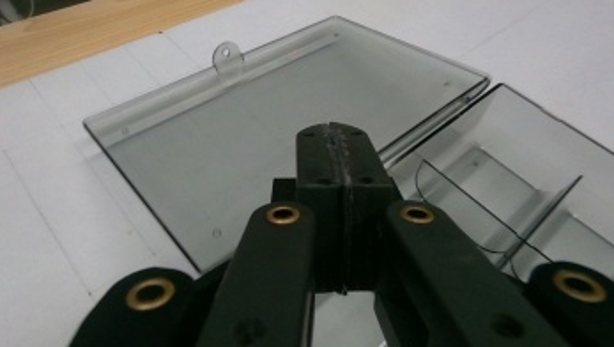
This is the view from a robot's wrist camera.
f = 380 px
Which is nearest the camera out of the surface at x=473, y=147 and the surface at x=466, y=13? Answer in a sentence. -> The surface at x=473, y=147 is nearer the lens.
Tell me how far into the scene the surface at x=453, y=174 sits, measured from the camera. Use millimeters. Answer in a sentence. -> I'd say 222 millimeters.
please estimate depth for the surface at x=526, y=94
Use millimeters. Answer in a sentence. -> It's 276 millimeters away.
